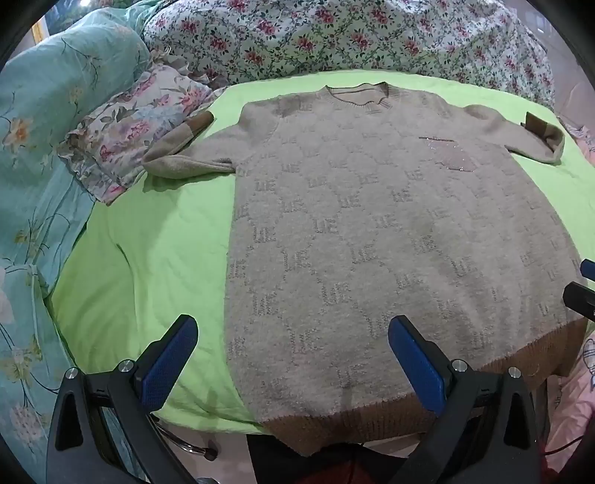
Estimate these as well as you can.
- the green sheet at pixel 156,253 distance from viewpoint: 10.4 inches
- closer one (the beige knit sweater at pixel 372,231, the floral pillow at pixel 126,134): the beige knit sweater
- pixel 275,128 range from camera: 14.1 inches
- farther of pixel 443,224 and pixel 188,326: pixel 443,224
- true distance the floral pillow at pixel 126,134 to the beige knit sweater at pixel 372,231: 20.2 inches
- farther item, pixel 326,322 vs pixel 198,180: pixel 198,180
